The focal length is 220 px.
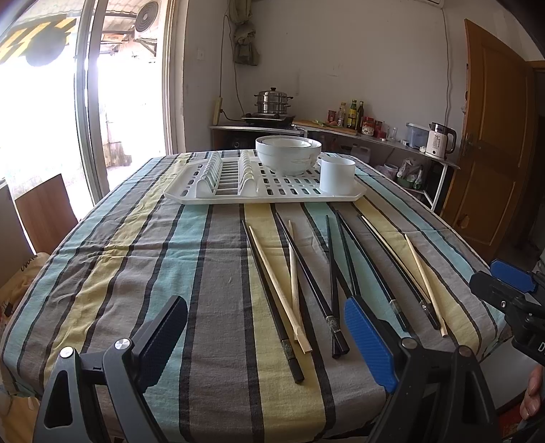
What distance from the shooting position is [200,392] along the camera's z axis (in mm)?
117

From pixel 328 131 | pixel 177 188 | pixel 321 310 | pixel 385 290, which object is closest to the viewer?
pixel 321 310

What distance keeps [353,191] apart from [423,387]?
408mm

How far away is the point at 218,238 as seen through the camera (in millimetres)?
285

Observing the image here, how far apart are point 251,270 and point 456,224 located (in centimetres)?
182.4

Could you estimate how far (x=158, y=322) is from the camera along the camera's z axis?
7.7cm

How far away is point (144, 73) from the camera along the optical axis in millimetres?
1445

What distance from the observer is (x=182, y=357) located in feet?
0.458

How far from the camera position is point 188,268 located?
23.3 cm

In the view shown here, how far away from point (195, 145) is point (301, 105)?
3.142 ft

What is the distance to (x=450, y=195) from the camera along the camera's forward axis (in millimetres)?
1231

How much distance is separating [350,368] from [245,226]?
225 millimetres

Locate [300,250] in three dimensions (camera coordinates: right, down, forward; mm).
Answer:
(34, 36, 274)

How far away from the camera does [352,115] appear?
1.559 metres

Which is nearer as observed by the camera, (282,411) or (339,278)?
(282,411)

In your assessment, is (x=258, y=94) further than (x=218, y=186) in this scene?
Yes

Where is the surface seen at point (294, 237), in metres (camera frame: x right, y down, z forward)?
(0.030, 0.021, 0.298)

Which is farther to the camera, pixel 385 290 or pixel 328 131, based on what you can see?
pixel 328 131

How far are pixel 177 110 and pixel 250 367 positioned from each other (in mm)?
1595

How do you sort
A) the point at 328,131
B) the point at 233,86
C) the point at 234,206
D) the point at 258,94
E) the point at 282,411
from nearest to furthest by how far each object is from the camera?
the point at 282,411 < the point at 234,206 < the point at 328,131 < the point at 258,94 < the point at 233,86

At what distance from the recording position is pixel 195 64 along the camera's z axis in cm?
120.8

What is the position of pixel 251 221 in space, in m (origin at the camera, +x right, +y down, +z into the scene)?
(-0.031, 0.000, 0.328)

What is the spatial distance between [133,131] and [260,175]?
202.5 cm
